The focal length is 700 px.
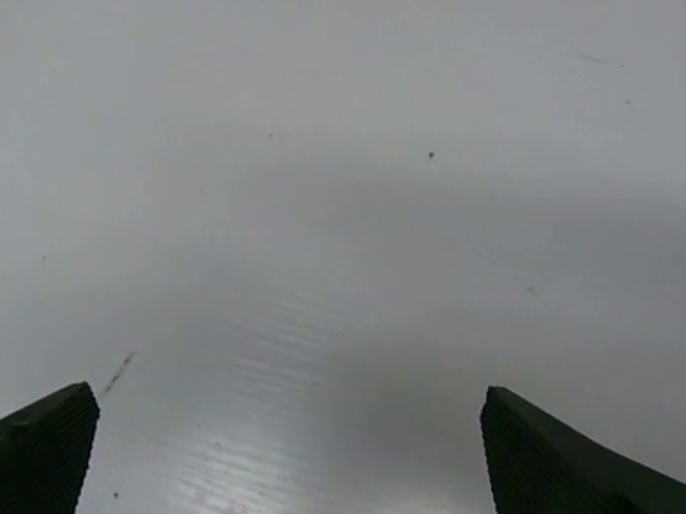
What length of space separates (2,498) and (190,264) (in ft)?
0.672

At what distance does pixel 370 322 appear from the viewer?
270 mm

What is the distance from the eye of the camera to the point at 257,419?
0.262m

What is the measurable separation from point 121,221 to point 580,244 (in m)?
0.205

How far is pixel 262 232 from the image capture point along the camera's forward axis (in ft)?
0.995

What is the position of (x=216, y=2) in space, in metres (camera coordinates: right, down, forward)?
(-0.069, -0.137, 0.383)

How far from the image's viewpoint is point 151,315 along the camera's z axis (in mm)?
298

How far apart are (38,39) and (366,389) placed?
299 mm

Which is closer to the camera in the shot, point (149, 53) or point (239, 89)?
point (239, 89)

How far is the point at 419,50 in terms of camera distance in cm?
33.0

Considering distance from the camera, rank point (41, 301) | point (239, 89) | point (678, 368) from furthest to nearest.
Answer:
point (239, 89), point (41, 301), point (678, 368)

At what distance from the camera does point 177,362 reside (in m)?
0.283

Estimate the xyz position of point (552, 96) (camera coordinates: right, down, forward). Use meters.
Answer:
(0.087, -0.066, 0.299)

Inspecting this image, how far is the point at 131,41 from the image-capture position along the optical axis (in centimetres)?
38.6

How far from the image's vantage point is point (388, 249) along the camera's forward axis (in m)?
0.284

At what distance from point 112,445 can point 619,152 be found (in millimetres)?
233

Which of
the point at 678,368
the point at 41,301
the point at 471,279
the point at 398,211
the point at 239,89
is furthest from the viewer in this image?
the point at 239,89

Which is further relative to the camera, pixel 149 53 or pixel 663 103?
pixel 149 53

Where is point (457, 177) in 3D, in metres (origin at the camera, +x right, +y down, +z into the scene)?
(0.047, -0.032, 0.292)

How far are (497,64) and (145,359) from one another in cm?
19.9

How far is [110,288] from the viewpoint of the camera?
12.22 inches

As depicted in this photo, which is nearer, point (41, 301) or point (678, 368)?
point (678, 368)

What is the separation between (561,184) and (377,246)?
2.98 inches
